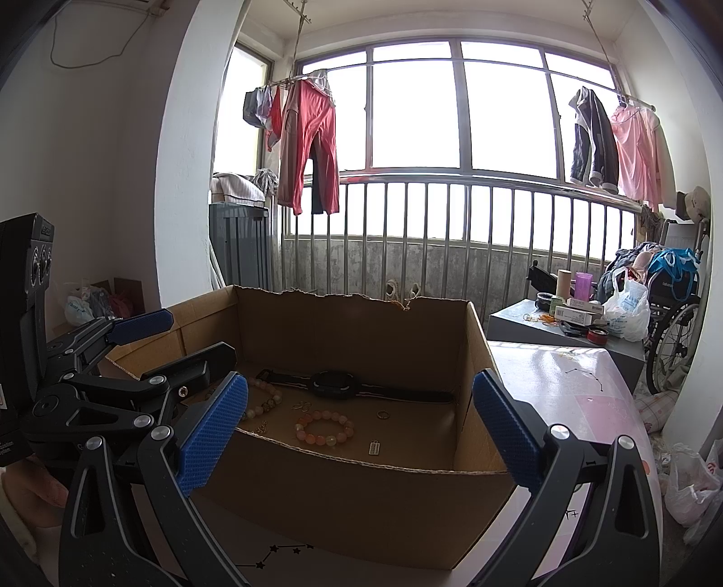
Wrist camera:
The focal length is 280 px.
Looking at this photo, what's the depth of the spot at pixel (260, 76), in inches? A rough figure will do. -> Looks like 70 inches.
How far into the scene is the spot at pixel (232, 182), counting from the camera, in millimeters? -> 1679 millimeters, roughly.
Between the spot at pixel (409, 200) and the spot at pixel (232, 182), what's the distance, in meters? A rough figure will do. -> Looks like 1.27 meters.
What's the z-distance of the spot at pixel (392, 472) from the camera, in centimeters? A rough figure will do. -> I'd say 10 centimeters.
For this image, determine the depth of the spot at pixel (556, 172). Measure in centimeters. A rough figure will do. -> 152 centimeters.
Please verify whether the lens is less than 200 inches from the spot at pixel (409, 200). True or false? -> true
